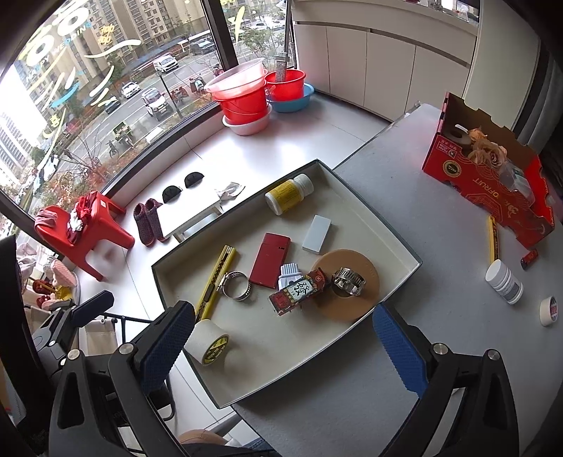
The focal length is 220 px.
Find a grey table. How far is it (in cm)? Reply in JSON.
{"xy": [405, 197], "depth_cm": 29.9}
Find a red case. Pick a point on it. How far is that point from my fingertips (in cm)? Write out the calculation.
Where the fingertips would meet: pixel (285, 300), depth ≈ 12.9 cm
Red case: pixel (270, 259), depth ≈ 26.5 cm
Ahead = object depth − fingertip depth = 26.5 − 12.9 = 13.6 cm
Right of the fingertips ≈ -1.8 cm
Down from the fingertips ≈ -1.3 cm
Straight-line distance = √(ahead² + right² + down²) = √(13.6² + (-1.8)² + (-1.3)²) = 13.8 cm
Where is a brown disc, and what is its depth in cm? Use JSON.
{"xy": [365, 304], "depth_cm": 22.3}
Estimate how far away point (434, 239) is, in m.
0.261
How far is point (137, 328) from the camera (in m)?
0.807
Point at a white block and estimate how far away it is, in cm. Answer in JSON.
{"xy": [317, 229], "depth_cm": 27.5}
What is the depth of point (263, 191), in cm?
29.0
